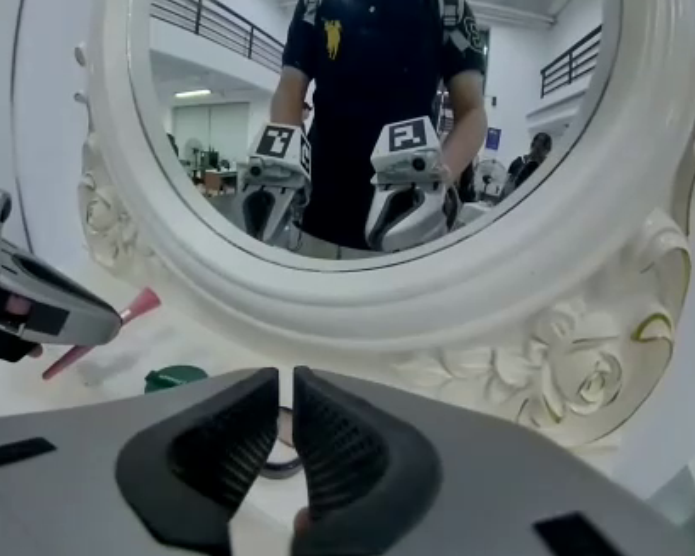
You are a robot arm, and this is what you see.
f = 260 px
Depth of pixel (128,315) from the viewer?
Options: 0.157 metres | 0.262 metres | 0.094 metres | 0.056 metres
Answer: 0.157 metres
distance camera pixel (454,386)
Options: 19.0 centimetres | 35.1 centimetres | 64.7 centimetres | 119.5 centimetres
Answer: 19.0 centimetres
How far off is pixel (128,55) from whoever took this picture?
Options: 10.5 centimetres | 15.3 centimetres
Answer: 15.3 centimetres
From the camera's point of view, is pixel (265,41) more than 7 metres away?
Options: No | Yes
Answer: No
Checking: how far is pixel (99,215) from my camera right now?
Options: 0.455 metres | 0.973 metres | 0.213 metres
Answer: 0.213 metres
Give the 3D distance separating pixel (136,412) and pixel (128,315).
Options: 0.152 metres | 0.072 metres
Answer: 0.152 metres
